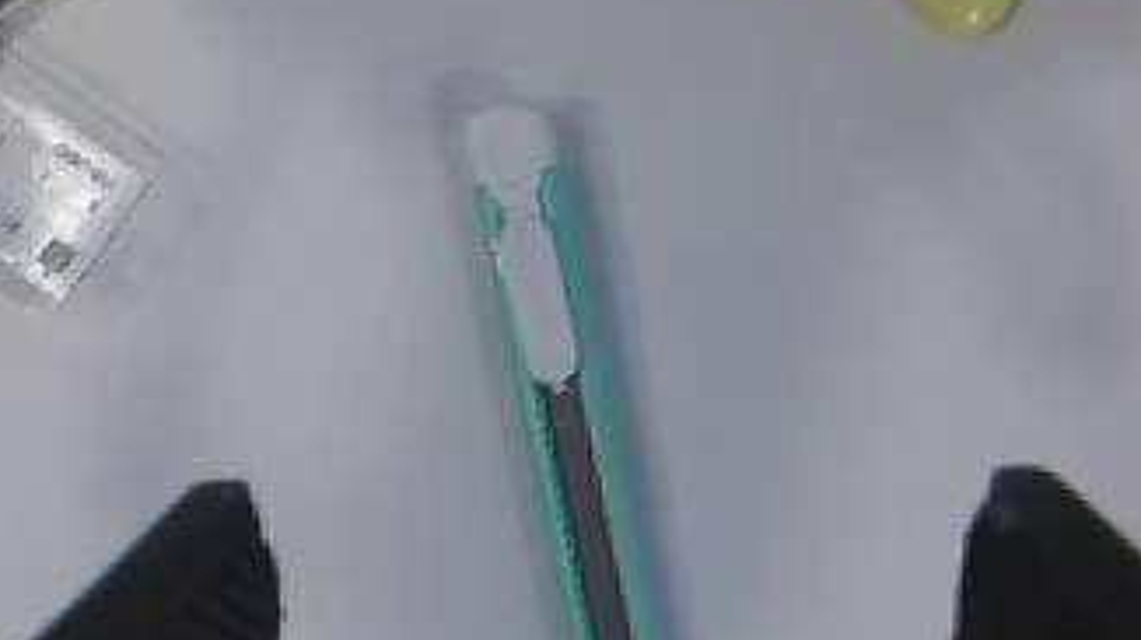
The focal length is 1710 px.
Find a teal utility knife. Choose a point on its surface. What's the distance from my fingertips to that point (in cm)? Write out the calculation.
Where the fingertips would meet: pixel (601, 521), depth ≈ 12.1 cm
Teal utility knife: pixel (523, 194), depth ≈ 29.3 cm
Ahead = object depth - fingertip depth = 29.3 - 12.1 = 17.2 cm
Right of the fingertips ≈ -1.5 cm
Down from the fingertips ≈ -2.0 cm
Straight-line distance = √(ahead² + right² + down²) = √(17.2² + (-1.5)² + (-2.0)²) = 17.4 cm
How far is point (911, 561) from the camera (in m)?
0.292
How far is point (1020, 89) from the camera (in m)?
0.298
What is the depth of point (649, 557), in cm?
29.5
